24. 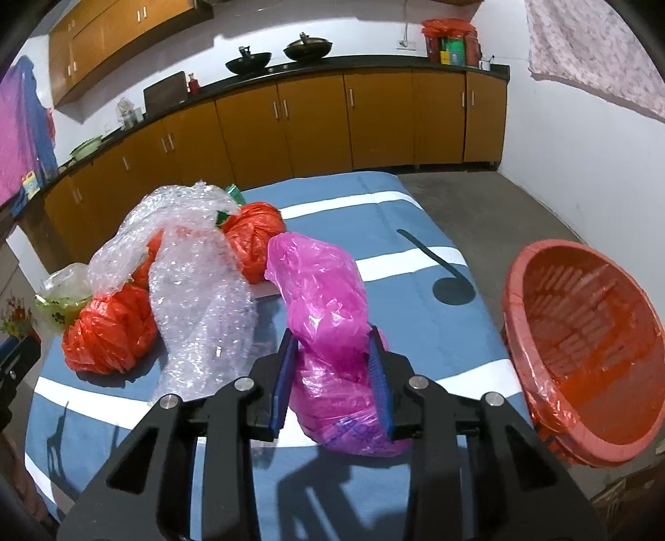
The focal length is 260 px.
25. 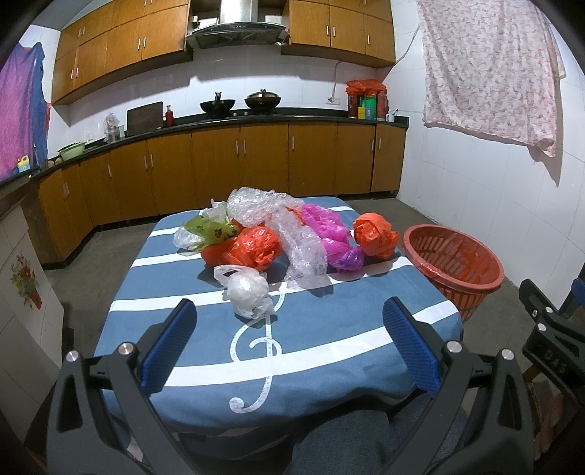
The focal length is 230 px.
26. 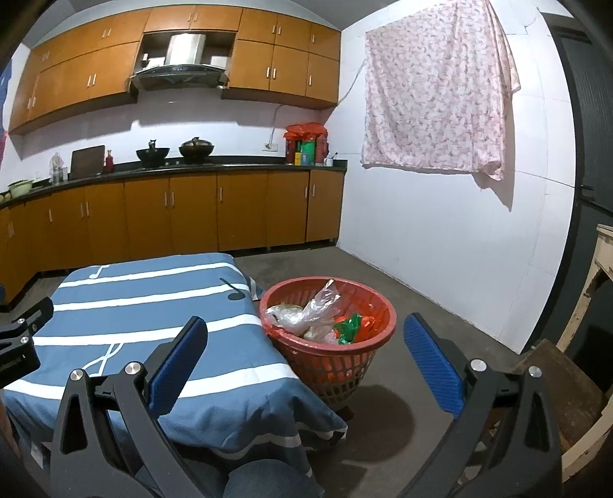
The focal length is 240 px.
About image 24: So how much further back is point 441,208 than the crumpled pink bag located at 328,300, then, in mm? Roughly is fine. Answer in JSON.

{"result_mm": 1130}

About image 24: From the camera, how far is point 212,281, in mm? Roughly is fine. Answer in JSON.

{"result_mm": 153}

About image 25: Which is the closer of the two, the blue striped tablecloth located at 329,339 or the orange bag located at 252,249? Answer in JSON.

{"result": "blue striped tablecloth"}

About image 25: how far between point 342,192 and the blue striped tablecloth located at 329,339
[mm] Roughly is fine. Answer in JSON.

{"result_mm": 1847}

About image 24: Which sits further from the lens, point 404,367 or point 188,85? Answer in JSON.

{"result": "point 188,85"}

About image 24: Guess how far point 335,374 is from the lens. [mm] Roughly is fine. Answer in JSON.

{"result_mm": 94}

